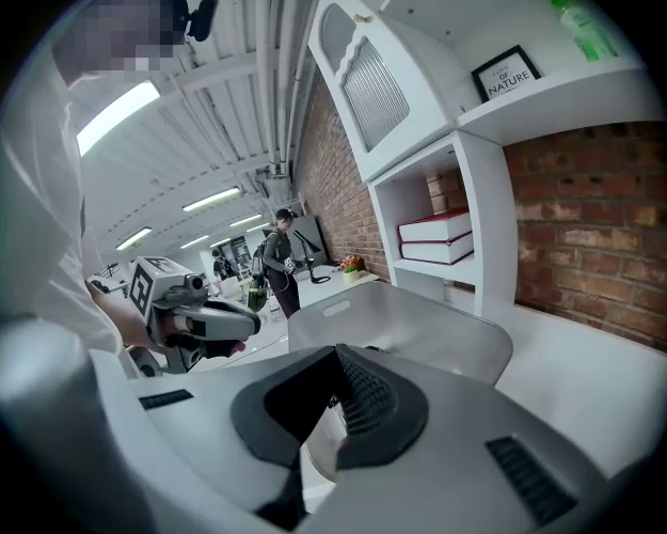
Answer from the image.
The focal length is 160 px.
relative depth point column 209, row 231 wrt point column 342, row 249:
1.58 m
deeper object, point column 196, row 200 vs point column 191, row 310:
point column 196, row 200
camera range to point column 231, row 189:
2.67 m
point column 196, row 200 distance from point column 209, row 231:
1.16 m
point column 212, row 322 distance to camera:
0.15 m
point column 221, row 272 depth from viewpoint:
3.52 m
